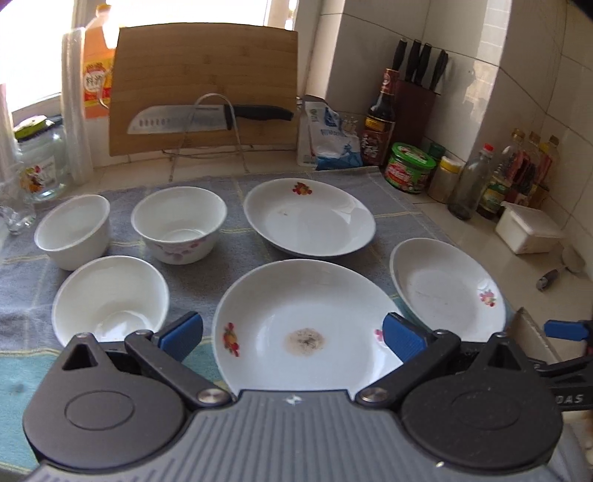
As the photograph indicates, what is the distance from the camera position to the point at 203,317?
25.7 cm

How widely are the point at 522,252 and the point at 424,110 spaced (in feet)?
1.310

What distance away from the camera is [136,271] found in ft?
0.750

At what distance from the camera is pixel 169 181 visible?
441 mm

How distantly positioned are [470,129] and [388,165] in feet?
0.726

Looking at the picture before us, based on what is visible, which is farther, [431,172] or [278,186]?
[431,172]

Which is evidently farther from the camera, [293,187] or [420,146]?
[420,146]

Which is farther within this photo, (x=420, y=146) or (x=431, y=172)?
(x=420, y=146)

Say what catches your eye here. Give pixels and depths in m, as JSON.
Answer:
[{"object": "stained plate", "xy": [304, 323], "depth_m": 0.268}]

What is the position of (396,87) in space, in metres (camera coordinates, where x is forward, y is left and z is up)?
(0.526, -0.237, 0.368)

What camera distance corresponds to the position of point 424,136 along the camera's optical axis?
0.619 m

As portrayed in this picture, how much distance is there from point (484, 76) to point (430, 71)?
15.8 cm

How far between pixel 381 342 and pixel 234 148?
1.611 feet

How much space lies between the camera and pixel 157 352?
3.03 inches

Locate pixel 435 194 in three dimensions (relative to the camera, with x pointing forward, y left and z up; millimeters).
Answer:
(562, -323, 121)

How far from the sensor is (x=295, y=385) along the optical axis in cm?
21.8

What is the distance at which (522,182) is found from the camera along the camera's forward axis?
0.513 meters

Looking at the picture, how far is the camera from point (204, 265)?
0.310 meters
